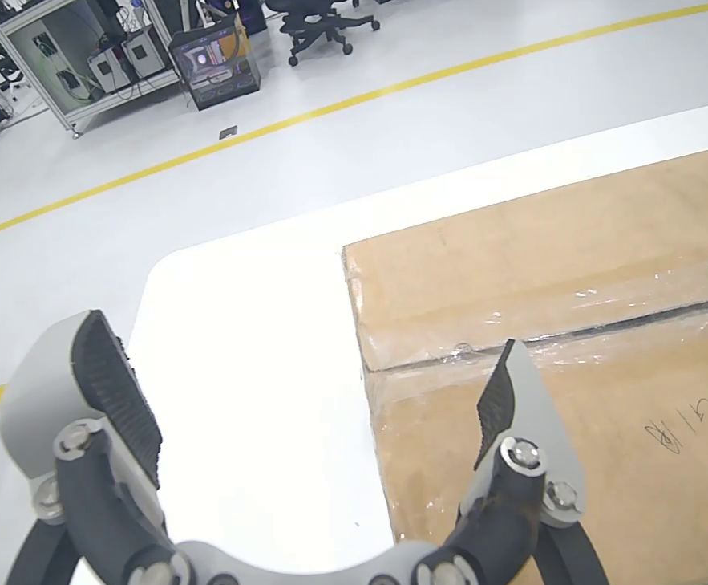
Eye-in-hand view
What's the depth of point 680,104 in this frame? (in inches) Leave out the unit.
65

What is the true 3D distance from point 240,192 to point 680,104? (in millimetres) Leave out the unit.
1884

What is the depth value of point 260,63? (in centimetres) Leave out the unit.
288

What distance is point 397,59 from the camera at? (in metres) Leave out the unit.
2.41

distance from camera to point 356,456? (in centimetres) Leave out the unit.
35

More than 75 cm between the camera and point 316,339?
No

